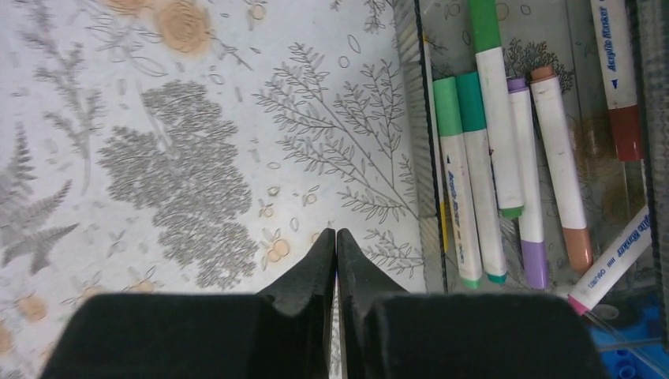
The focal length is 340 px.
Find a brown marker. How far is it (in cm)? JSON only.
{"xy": [547, 94], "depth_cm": 17.7}
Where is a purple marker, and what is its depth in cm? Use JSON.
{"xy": [530, 221], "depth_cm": 19.2}
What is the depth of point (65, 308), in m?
0.23
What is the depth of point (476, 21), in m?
0.17
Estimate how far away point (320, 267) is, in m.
0.10
